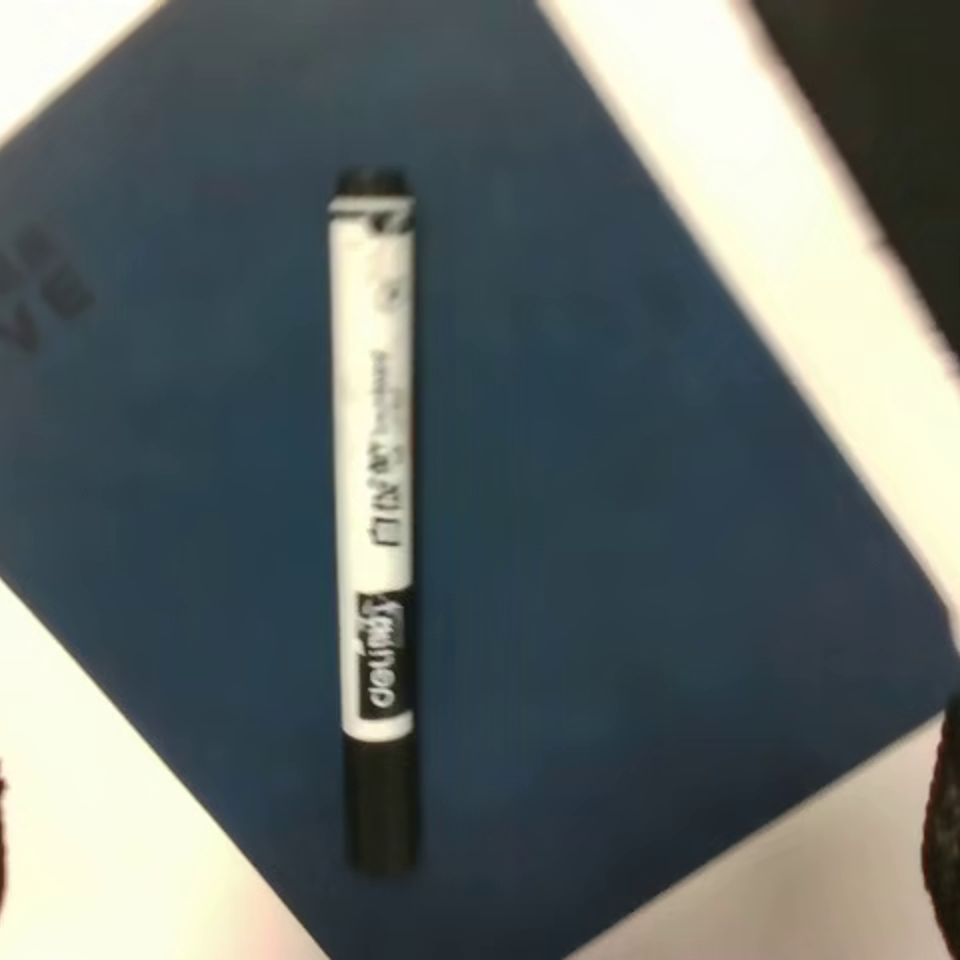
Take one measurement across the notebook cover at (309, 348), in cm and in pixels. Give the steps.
Actual size: about 21.5 cm
Endpoints: (81, 82), (732, 841)
Apparent size = sqrt((732 - 81)^2 + (841 - 82)^2) = 1000 px
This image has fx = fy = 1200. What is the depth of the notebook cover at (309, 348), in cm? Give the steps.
Distance = focal length * actual size / apparent size = 1200 * 21.5 / 1000 = 25.8 cm
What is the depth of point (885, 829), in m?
0.285
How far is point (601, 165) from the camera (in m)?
0.242
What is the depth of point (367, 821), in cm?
26.6
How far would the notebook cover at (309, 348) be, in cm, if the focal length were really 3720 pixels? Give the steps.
Distance = focal length * actual size / apparent size = 3720 * 21.5 / 1000 = 80.0 cm
